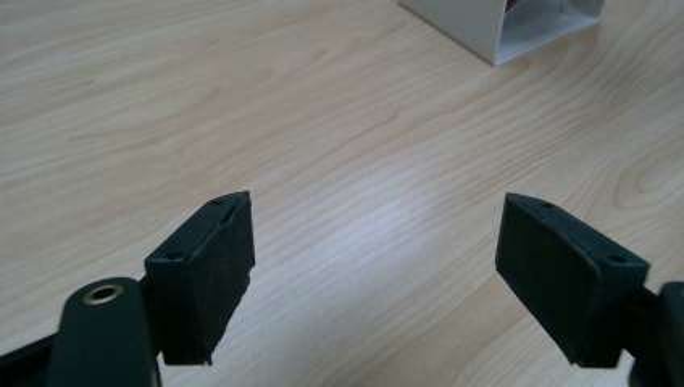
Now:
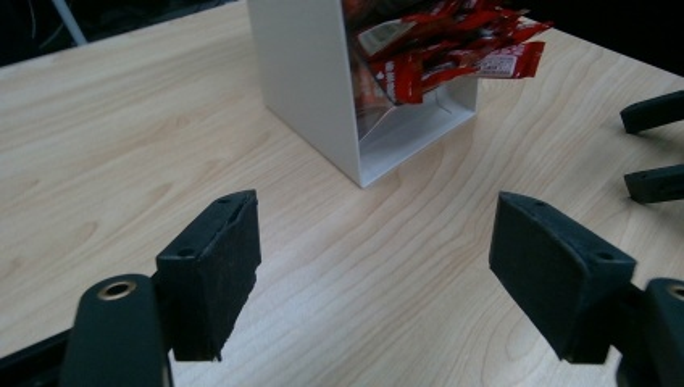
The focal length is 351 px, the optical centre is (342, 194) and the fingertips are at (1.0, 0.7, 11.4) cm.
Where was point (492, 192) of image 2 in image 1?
[618, 79]
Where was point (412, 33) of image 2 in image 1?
out of view
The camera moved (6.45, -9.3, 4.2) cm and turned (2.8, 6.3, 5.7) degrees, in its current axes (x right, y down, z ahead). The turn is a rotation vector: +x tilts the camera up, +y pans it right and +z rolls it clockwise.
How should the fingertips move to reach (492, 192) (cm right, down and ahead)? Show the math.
Same point in image 1: (618, 79)
Lens distortion: small
With the camera's turn undone = (618, 79) rotated by (-2.8, -6.3, -5.7) degrees = (546, 83)
Parallax in y = 83 − 192 = -109 px
Pixels from centre = 83 − 194 = -111 px
Depth = (focal length × move down − pixels from centre × move ahead) / parallax = (351 × (-9.3) − (-111) × 4.2) / (-109) = (-3264.3 − (-466.2)) / (-109) = -2798.1 / (-109) = 25.7 cm
Right of the camera = (x − centre x) × depth / focal length = (492 − 342) × 25.7 / 351 = 11.0 cm
Down from the camera = (y − centre y) × depth / focal length = (192 − 194) × 25.7 / 351 = -0.1 cm
Offset = (right, down, depth) − fingertips = (11.0, -0.1, 25.7) − (1.0, 0.7, 11.4) = (10.0, -0.8, 14.3) cm
If I closed now, would that point be between the fingertips? no
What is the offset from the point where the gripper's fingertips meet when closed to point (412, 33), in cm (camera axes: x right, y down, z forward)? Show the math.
Same point in image 1: out of view, so can't triangulate
Estimated depth ≈ 17.3 cm
Right of the camera = (x − centre x) × depth / focal length = (412 − 342) × 17.3 / 351 = 3.5 cm
Down from the camera = (y − centre y) × depth / focal length = (33 − 194) × 17.3 / 351 = -7.9 cm
Offset = (right, down, depth) − fingertips = (3.5, -7.9, 17.3) − (1.0, 0.7, 11.4) = (2.5, -8.6, 5.9) cm
If I closed now, would that point be between the fingertips? no
